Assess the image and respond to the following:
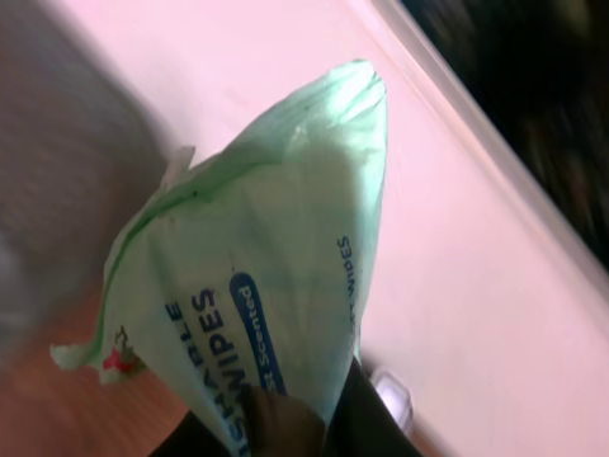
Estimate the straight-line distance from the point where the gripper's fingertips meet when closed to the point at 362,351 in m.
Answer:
0.65

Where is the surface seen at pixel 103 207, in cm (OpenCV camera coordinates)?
(-26.3, -2.7, 52.5)

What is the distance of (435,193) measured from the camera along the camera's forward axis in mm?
499

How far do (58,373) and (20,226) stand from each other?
0.17 metres

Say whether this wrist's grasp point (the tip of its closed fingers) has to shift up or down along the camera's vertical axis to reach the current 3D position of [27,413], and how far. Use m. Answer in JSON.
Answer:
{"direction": "down", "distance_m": 0.147}

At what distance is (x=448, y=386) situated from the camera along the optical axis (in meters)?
0.67

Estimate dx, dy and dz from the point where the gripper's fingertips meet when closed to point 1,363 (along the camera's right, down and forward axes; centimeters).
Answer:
(-29.2, 9.9, 29.2)

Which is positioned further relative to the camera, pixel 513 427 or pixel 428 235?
pixel 513 427

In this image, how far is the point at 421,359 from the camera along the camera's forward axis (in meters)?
0.67

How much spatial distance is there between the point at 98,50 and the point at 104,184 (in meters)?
0.22

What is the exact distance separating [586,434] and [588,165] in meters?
0.39

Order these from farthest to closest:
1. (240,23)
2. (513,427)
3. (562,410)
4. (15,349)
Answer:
1. (513,427)
2. (562,410)
3. (240,23)
4. (15,349)

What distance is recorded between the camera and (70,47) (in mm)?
588

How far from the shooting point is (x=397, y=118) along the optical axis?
1.534 ft

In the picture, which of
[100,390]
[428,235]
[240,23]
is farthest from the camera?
[428,235]

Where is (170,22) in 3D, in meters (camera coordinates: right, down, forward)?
(-0.173, -0.266, 0.520)

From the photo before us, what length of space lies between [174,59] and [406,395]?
1.947ft

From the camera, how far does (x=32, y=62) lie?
536mm

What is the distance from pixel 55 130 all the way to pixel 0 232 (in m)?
0.17

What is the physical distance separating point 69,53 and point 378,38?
0.45 metres

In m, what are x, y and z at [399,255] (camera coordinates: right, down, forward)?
(0.128, 0.037, 0.571)

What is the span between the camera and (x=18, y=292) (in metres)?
0.42

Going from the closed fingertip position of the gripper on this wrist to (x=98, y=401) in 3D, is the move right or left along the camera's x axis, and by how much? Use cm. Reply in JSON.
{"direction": "left", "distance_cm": 21.7}

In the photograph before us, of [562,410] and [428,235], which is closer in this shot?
[428,235]

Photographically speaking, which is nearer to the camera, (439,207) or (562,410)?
(439,207)

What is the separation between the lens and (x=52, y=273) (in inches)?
17.79

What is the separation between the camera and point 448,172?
47.9 cm
